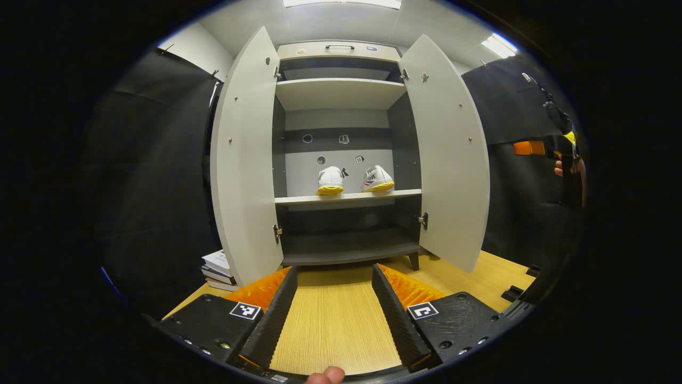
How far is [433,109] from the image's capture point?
35.4 centimetres

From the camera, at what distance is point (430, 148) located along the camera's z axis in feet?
1.358

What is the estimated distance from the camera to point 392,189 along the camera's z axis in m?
0.726

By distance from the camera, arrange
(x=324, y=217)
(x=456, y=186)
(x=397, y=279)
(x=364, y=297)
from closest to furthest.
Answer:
(x=397, y=279)
(x=456, y=186)
(x=364, y=297)
(x=324, y=217)

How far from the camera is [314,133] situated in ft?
2.231

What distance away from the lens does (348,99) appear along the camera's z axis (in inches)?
22.92

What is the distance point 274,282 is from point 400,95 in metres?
0.720

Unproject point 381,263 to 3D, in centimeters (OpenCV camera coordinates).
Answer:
(15.9, 29.4, 58.0)

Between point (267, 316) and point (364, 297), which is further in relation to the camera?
point (364, 297)

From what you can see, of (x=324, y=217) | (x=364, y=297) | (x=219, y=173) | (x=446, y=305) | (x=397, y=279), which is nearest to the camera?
(x=446, y=305)

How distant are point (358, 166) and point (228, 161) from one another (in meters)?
0.564

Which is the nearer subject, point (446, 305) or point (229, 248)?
point (446, 305)

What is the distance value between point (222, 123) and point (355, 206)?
58.8cm

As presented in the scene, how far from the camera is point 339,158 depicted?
0.708m

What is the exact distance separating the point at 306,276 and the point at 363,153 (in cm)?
59.9

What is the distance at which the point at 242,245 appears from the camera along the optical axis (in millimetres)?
252

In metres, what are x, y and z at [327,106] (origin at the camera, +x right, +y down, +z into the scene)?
(-0.052, -0.428, 0.646)

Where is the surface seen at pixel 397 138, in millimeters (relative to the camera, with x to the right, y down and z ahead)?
(236, -260, 635)

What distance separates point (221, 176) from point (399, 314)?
27.6 cm

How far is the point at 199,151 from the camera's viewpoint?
2.225ft

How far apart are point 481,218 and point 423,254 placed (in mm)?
412

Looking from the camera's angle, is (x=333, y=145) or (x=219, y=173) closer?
(x=219, y=173)

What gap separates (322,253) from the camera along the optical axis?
1.590 ft
